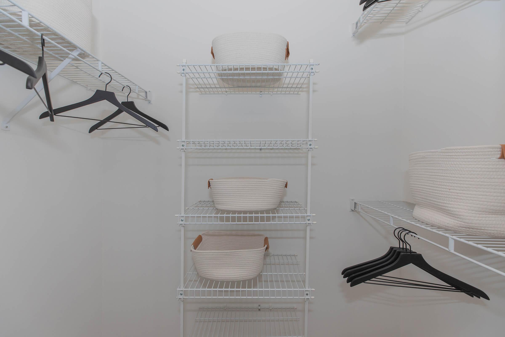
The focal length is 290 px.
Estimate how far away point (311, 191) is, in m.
1.315
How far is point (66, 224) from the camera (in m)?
1.125
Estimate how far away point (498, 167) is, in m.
0.717
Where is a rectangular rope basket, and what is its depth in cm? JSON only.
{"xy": [229, 254], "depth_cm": 105.0}
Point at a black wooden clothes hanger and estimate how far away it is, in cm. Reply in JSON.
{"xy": [413, 283], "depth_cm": 107.9}
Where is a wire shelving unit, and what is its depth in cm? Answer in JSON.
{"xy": [247, 144], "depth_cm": 128.9}
